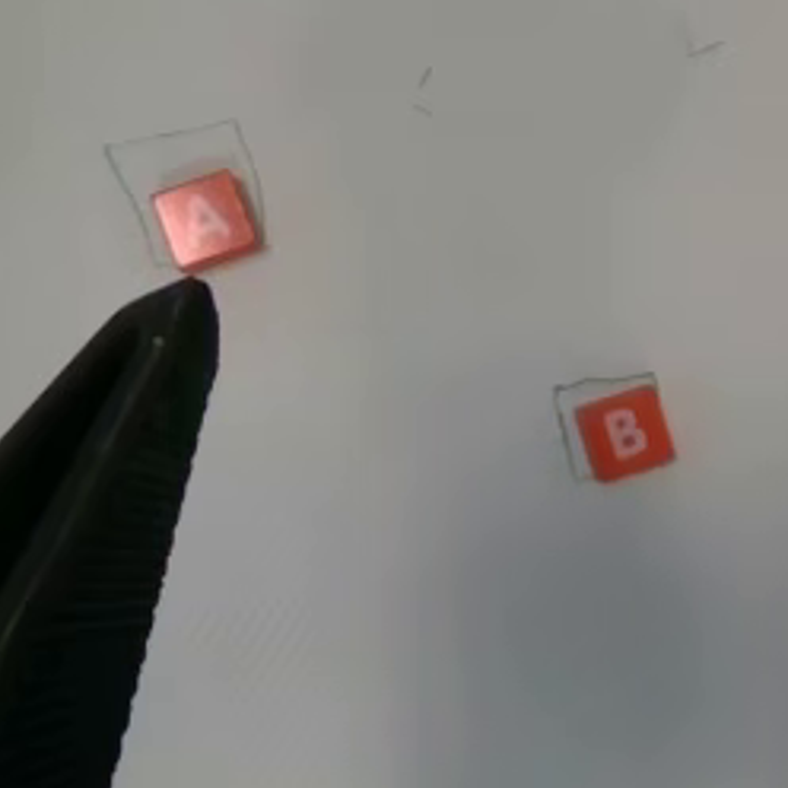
Query: Were this image turned on its side clockwise, would the orange block at (621, 424) be shown below or above the square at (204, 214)?
Result: below
Query: Measuring distance in pixels from the image's bottom edge, which of the square or the orange block at (621, 424) is farther?
Result: the square
Query: If I drag the square straight toward the orange block at (621, 424), which way does it move in the image, left or right?
Result: right
Query: With scissors working up from the picture's bottom, which of the orange block at (621, 424) or the square do they reach first?
Result: the orange block
